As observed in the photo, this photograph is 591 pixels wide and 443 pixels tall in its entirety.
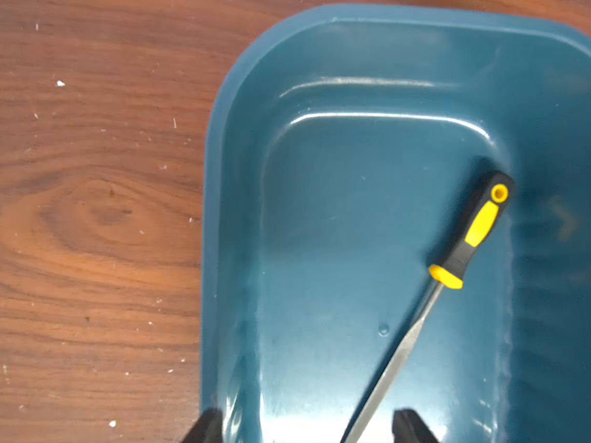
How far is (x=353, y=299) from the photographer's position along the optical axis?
186 mm

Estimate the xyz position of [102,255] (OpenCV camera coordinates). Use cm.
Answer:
(-9.5, 1.6, 17.6)

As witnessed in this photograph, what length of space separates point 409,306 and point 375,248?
3.5 centimetres

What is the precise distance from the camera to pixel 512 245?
0.626 ft

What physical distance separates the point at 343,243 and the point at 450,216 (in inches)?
2.40

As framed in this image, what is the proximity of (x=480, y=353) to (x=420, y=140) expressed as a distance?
4.49 inches

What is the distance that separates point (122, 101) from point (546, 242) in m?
0.220

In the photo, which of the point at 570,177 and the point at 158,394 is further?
the point at 158,394

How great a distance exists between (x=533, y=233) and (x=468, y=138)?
57 mm

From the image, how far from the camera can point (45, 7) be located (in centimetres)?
17.3

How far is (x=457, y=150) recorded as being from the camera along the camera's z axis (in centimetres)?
19.0

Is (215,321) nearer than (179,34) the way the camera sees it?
Yes

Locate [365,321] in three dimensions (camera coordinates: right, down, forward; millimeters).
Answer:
(37, 50, 186)

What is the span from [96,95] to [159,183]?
0.167 ft

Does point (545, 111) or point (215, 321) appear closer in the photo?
point (215, 321)

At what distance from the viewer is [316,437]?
0.185 metres

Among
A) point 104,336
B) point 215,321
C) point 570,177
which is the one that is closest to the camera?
point 215,321

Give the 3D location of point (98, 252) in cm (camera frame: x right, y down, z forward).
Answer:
(-9.7, 1.4, 17.6)

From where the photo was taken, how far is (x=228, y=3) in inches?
7.12

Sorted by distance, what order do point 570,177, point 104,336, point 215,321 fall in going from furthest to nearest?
point 104,336 → point 570,177 → point 215,321

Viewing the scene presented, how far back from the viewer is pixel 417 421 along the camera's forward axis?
3.40 inches

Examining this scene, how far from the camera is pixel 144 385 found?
17.9cm

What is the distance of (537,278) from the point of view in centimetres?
17.6
